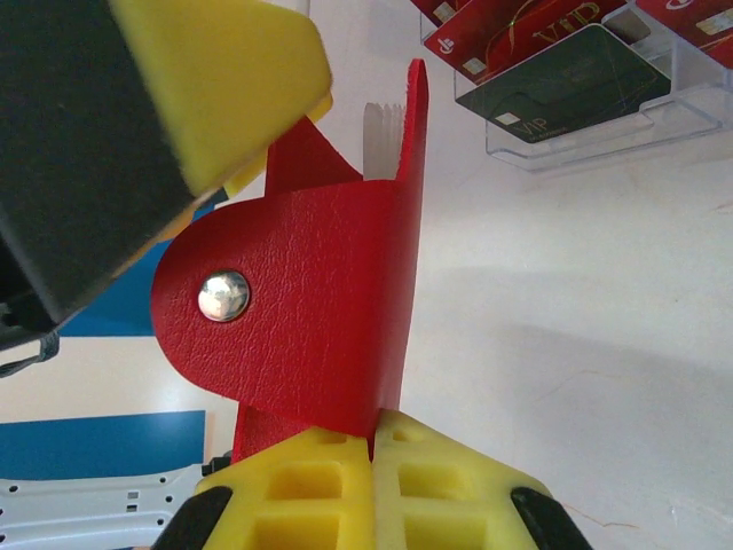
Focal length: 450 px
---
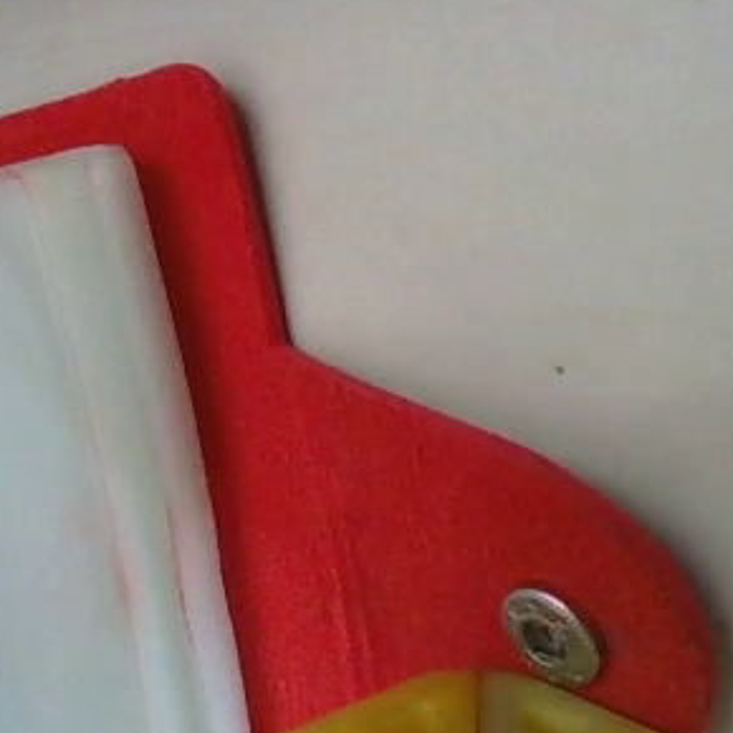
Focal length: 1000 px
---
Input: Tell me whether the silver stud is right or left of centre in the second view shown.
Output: Right
